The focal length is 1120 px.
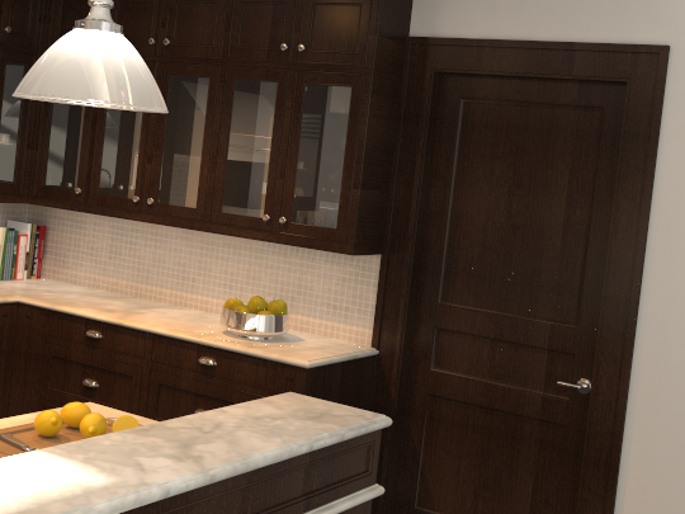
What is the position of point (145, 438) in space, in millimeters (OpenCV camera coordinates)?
(-436, 400, 2471)

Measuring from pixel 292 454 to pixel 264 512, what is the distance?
14 centimetres

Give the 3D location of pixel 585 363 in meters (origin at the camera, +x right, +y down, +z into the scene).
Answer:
(1.01, 0.44, 4.79)

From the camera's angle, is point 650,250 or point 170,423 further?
point 650,250

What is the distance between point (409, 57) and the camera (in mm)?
5045

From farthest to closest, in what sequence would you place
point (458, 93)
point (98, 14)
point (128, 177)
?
point (128, 177) → point (458, 93) → point (98, 14)

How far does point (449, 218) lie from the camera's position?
509 centimetres

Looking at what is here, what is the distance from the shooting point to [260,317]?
4937 millimetres

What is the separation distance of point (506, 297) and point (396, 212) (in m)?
0.62

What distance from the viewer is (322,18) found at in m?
4.95

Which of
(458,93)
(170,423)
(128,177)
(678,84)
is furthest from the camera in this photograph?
(128,177)

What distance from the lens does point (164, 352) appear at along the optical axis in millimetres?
5027

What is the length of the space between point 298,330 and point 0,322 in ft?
4.77

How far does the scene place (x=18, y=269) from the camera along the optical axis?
6000mm

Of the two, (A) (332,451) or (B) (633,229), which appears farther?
(B) (633,229)

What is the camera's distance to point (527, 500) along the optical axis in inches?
195

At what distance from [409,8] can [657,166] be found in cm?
131

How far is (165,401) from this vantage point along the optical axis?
5041 mm

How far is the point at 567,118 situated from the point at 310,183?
1142 millimetres

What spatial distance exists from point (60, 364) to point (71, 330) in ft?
0.62

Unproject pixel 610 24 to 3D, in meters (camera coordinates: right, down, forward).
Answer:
(1.09, -0.95, 4.62)

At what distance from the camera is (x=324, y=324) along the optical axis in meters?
5.31

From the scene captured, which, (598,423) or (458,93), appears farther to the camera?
(458,93)
